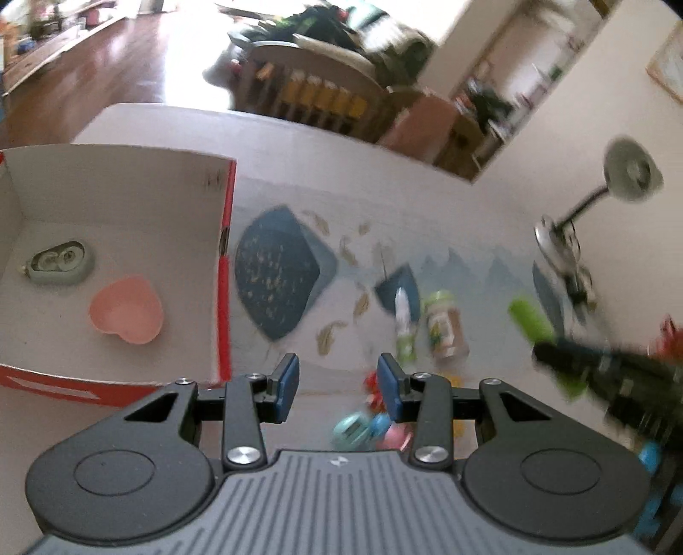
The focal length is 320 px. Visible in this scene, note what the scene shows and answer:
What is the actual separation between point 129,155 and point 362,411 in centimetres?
34.3

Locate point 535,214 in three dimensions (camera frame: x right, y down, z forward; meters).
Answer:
(0.740, -0.266, 1.018)

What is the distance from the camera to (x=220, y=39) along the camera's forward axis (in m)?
2.39

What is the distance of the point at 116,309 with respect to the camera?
0.24 meters

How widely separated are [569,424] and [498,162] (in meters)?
1.40

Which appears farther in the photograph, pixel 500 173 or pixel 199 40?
pixel 199 40

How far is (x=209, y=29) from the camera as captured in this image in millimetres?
2316

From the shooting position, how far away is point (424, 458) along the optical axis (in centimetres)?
5.9

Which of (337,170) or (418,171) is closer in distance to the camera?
(337,170)

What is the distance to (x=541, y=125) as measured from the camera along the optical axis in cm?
95.3

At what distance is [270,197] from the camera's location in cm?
41.8

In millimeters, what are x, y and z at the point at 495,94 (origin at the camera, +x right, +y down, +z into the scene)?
(1745, -2119, 2793)

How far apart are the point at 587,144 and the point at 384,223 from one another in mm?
938

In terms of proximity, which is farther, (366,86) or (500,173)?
(500,173)

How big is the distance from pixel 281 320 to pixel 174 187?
17.8 centimetres

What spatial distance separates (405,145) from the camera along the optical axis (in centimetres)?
106.9

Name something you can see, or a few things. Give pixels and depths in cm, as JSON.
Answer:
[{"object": "pink heart dish", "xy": [126, 316], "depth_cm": 24.4}, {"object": "red box", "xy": [224, 273], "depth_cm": 21.3}]

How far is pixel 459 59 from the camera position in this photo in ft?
5.26
